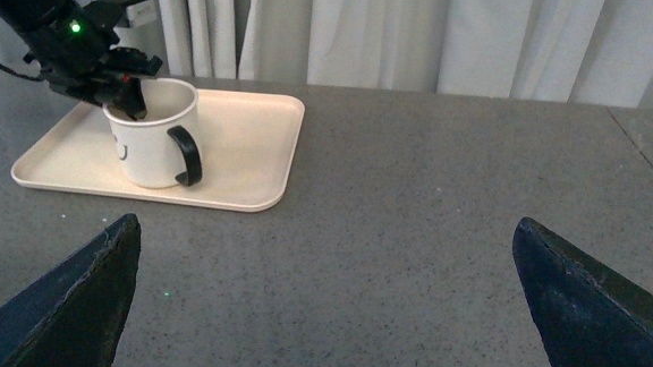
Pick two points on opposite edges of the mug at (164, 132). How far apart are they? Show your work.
Actual size ≈ 8.2 cm
Endpoints: (114, 135), (197, 131)
Size in pixels = √((197 − 114)² + (135 − 131)²) = 83 px
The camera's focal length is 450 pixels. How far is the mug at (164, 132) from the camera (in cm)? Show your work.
Depth = focal length × actual size / size in pixels = 450 × 8.2 / 83 = 44.5 cm
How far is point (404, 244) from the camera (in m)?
0.41
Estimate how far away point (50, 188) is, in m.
0.48
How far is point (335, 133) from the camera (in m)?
0.57
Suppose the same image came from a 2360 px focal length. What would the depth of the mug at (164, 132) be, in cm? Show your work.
Depth = focal length × actual size / size in pixels = 2360 × 8.2 / 83 = 233.2 cm
